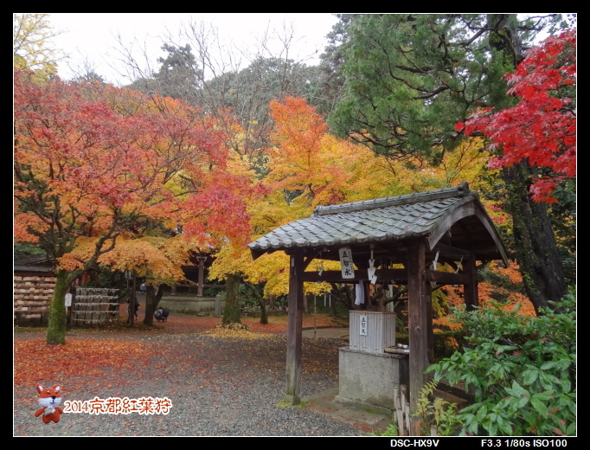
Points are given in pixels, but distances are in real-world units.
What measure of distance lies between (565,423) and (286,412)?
4230 millimetres

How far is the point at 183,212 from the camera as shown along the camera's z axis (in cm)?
1148

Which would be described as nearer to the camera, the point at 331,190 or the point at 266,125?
the point at 331,190

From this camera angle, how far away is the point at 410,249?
18.6 feet

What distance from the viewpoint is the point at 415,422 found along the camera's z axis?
4602mm

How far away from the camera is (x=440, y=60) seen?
25.3ft

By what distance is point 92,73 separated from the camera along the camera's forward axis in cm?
1956

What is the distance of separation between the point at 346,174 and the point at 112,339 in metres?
10.2

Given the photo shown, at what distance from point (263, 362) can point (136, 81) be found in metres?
15.4

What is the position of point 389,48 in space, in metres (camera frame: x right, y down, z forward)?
(2.11, -3.94, 8.04)

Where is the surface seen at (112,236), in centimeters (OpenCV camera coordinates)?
(-584, 37, 1158)

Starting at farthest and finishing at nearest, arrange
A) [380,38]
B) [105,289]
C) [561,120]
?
[105,289]
[380,38]
[561,120]

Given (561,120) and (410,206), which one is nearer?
(561,120)

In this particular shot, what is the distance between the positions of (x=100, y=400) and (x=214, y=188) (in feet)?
21.7

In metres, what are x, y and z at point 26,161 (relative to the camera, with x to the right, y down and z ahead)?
(-6.73, -1.59, 9.05)

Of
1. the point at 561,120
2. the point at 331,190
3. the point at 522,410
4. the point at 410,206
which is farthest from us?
the point at 331,190

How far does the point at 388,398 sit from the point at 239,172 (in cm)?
820

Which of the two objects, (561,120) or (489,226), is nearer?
(561,120)

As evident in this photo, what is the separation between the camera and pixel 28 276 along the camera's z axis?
14.9 m

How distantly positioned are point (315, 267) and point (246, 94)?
1250cm

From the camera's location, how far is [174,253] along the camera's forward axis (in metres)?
13.9

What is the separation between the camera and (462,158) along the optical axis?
972 cm

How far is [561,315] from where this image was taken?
374 centimetres
